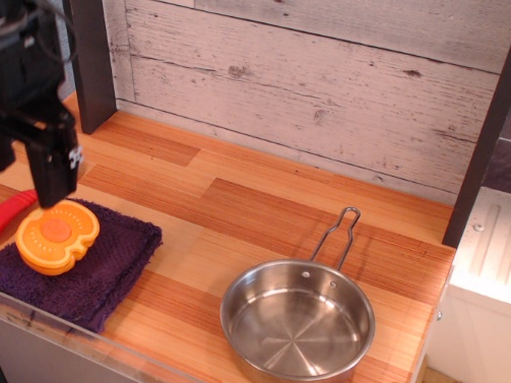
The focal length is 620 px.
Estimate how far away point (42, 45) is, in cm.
34.8
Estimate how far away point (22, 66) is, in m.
0.342
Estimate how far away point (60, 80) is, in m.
0.370
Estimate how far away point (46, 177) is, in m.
0.361
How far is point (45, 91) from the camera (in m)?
0.361
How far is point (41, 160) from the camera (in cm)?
35.2
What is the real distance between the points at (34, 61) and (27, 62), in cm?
0.5
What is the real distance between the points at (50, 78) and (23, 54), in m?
0.027
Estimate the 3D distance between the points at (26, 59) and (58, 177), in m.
0.073
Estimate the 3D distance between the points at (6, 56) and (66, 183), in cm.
8.9
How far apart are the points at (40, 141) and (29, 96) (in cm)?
2.9
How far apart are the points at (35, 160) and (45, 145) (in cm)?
1.3
